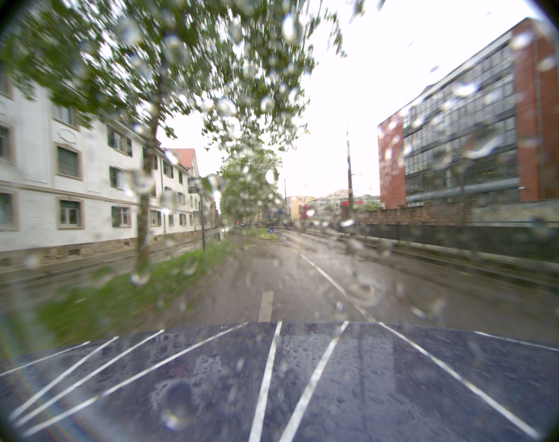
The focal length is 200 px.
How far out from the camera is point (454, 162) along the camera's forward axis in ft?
75.2

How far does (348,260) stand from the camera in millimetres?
8244

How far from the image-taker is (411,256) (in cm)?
771

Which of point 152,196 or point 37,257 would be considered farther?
point 152,196

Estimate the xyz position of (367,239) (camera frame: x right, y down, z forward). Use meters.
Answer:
(5.10, 0.97, 11.57)

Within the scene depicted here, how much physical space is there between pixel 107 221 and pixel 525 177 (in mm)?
34297

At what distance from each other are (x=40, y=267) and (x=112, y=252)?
4.60 m

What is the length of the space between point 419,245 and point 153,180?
23.0m

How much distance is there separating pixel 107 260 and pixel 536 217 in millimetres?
24213

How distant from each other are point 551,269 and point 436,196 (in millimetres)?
26018

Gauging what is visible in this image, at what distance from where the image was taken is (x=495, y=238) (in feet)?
16.6

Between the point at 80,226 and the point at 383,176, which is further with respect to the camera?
the point at 383,176

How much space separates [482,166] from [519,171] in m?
7.37

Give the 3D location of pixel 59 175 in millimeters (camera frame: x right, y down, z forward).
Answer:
(-12225, -2626, 10855)

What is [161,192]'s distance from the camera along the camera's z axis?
71.2 ft

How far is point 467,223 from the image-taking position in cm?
1451

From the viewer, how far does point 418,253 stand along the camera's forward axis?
742 cm

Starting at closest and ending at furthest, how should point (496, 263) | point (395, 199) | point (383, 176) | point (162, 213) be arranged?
point (496, 263)
point (162, 213)
point (395, 199)
point (383, 176)

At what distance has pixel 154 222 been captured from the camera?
2032 centimetres

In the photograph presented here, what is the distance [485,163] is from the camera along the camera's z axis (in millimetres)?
22568

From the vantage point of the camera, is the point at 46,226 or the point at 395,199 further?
the point at 395,199

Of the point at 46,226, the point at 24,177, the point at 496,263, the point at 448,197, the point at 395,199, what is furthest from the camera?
the point at 395,199

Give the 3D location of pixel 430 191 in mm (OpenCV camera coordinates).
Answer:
(19833, -4168, 25921)
